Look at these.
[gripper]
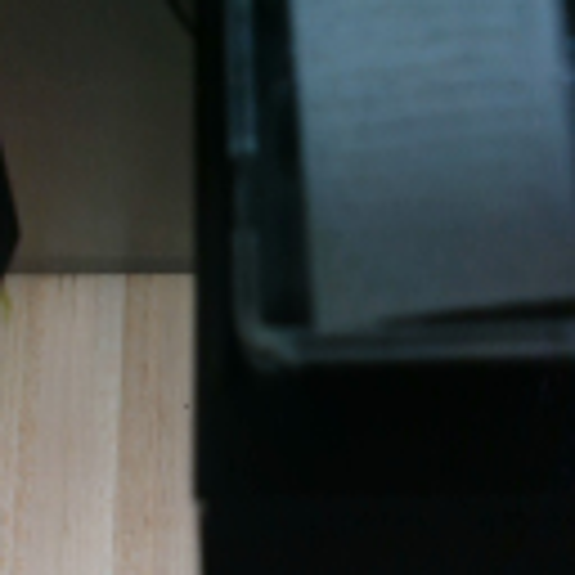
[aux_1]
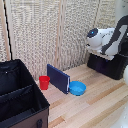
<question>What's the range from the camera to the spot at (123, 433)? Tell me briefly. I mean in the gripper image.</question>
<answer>Somewhere near 181 mm.</answer>
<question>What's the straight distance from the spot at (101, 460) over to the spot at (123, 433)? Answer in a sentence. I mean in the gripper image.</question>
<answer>I get 9 mm.</answer>
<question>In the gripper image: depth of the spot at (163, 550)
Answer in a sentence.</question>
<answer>It's 177 mm away.</answer>
